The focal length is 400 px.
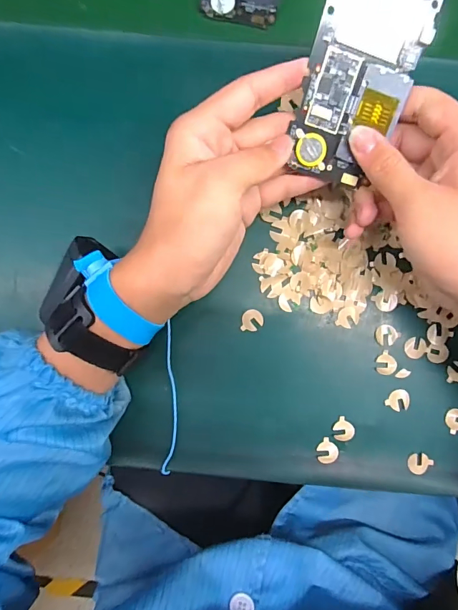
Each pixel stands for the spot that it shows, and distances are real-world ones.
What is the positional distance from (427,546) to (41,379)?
456mm

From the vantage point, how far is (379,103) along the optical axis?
0.260 meters

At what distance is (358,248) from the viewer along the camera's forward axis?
32.5cm

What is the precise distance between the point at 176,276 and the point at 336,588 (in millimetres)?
335

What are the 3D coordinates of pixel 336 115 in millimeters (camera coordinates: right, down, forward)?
(72, -123, 264)

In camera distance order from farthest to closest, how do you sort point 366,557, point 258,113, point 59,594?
1. point 59,594
2. point 366,557
3. point 258,113

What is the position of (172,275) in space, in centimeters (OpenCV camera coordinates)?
(-3.2, -1.6, 24.0)

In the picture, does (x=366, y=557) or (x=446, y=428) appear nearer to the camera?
(x=446, y=428)

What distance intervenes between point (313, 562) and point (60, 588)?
978mm

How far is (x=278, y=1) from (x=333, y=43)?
141 mm

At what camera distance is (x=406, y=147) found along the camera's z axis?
0.275 m

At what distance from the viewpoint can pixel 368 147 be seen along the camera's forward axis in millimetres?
256

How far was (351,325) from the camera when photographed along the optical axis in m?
0.326

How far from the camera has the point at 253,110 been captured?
0.845 ft

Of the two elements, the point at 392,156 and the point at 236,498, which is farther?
the point at 236,498

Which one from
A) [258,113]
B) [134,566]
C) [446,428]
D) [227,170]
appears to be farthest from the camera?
[134,566]

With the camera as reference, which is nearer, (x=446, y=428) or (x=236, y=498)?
(x=446, y=428)

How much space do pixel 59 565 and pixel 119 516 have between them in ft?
2.515

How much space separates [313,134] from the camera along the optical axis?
267mm

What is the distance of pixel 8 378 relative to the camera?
0.864 feet

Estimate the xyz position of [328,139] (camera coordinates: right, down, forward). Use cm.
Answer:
(6.8, -11.0, 26.9)

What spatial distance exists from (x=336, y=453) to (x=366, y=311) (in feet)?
0.393

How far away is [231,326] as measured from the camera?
334 millimetres
